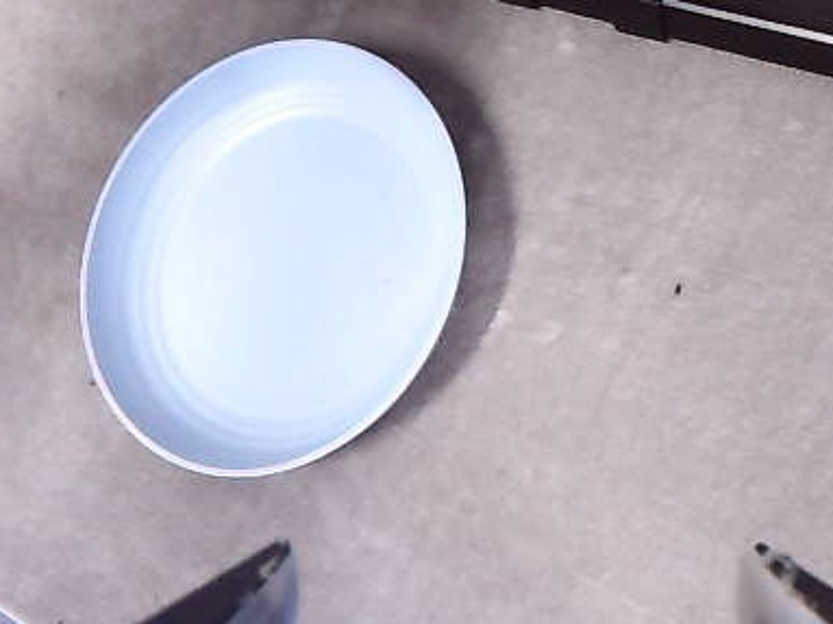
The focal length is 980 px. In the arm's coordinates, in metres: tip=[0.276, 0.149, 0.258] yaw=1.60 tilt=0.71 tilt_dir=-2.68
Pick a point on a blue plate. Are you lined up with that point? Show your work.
Blue plate: pixel (275, 253)
Going straight down, the gripper lands at: (761, 618)
Offset right in the picture ~ -0.214 m
Offset up in the picture ~ 0.167 m
Picture right, in the arm's axes = (cos(yaw), sin(yaw)) = (cos(1.60), sin(1.60)) = (-0.029, 1.000)
Picture up, in the arm's axes = (-sin(yaw), cos(yaw)) = (-1.000, -0.029)
Move = offset right * picture right + offset up * picture up = -0.214 * (-0.029, 1.000) + 0.167 * (-1.000, -0.029) = (-0.161, -0.219) m
New position = tip + move = (0.276, 0.149) + (-0.161, -0.219) = (0.115, -0.070) m
Distance to move = sqrt((-0.161)**2 + (-0.219)**2) = 0.272 m
Lined up (within 0.02 m)? 0.272 >= 0.02, so no
